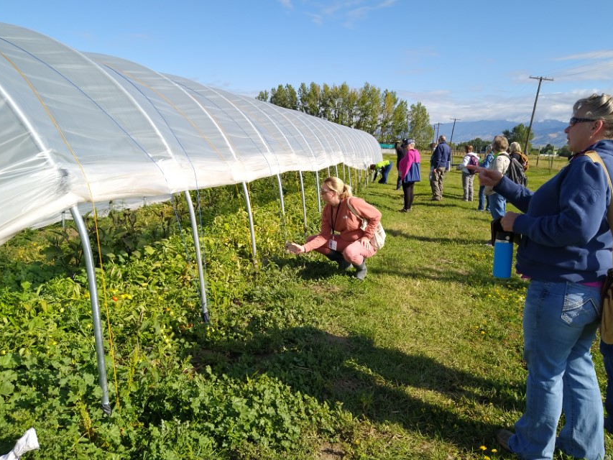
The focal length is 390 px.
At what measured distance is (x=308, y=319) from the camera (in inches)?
153

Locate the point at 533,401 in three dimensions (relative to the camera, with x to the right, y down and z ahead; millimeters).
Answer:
(1195, 902, 2054)

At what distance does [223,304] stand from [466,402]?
2.33 meters

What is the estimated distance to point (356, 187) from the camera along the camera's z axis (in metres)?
14.1

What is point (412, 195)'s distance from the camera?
32.6 feet

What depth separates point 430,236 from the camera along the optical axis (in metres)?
7.63

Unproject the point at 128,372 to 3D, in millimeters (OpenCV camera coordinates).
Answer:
(-1196, 956, 2590)

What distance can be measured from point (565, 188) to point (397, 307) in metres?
2.76

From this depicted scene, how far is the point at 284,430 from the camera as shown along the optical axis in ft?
7.92

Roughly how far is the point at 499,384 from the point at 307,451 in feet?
5.40

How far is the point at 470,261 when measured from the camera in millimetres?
6148

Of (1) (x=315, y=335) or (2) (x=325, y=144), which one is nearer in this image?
(1) (x=315, y=335)

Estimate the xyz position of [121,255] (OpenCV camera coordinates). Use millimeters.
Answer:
(-2056, 283, 4296)

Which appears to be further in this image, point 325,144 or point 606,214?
point 325,144

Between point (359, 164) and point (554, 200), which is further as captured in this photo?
point (359, 164)

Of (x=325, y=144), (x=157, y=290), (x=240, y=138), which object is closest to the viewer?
(x=157, y=290)

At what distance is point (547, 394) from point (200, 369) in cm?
238

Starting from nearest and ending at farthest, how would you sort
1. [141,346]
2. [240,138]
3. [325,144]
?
[141,346] → [240,138] → [325,144]

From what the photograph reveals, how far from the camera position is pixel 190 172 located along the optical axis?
3666mm

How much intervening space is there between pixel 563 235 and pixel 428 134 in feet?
259

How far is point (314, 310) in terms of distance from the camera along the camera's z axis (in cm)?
411

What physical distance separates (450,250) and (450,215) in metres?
3.18

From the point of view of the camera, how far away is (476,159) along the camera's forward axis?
30.2 feet
